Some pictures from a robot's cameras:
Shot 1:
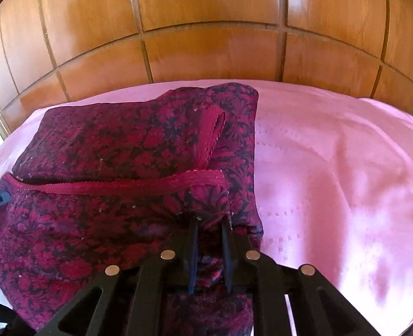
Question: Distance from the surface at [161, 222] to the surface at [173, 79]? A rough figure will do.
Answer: Roughly 442 millimeters

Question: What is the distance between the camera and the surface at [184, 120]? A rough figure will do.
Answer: Roughly 206 millimeters

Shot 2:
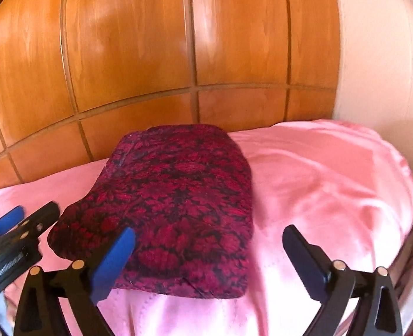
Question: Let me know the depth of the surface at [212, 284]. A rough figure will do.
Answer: Roughly 130 millimeters

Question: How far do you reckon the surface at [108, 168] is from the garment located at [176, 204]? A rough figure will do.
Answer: Roughly 131 millimeters

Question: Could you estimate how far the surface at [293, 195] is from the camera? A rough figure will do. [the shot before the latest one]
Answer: Roughly 173 millimeters

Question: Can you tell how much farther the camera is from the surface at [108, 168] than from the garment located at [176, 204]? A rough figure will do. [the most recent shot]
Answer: Roughly 64 millimeters

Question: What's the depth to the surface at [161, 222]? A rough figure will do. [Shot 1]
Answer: Roughly 130 millimeters

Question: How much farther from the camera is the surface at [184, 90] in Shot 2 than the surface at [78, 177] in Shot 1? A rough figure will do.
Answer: 432 millimeters

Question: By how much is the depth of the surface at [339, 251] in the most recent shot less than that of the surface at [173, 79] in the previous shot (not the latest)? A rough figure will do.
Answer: 266 millimeters

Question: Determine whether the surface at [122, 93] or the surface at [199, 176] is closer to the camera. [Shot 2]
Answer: The surface at [199, 176]

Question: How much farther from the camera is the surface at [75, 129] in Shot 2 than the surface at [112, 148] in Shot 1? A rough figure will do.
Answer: 334 millimeters

